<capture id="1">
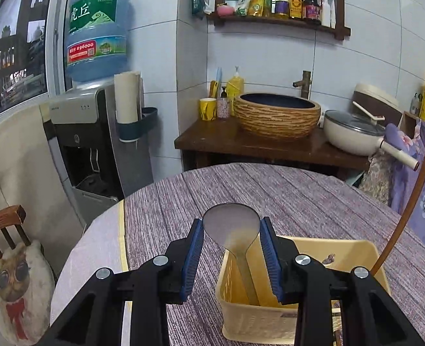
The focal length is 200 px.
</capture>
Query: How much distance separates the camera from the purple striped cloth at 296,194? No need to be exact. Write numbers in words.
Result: forty-five centimetres
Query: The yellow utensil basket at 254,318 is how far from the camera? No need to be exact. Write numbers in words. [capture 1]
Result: twelve centimetres
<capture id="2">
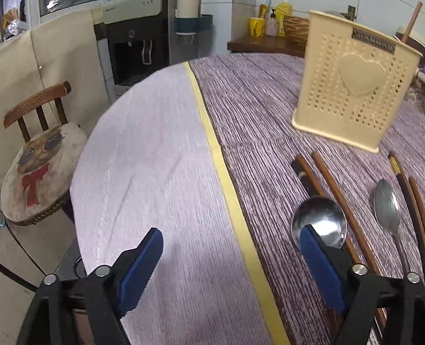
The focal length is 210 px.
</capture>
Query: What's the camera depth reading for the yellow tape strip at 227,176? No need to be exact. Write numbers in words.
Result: twenty centimetres
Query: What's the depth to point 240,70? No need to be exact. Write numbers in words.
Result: forty-two centimetres
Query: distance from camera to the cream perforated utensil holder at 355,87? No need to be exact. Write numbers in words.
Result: eighteen centimetres
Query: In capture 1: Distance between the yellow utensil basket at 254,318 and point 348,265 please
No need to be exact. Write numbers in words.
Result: eleven centimetres
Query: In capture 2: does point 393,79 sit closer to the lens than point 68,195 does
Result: yes
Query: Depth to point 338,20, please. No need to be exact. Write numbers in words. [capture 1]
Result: sixty-five centimetres
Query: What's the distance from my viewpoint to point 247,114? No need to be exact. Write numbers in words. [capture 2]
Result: twenty-eight centimetres
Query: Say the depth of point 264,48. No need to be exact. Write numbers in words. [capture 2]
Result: seventy centimetres
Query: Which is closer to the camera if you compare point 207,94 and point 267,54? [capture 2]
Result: point 207,94
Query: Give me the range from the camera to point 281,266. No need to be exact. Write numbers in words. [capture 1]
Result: seven centimetres
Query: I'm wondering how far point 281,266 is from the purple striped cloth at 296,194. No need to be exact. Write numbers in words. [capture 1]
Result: forty-two centimetres
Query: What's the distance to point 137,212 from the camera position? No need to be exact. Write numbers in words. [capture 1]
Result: forty-one centimetres
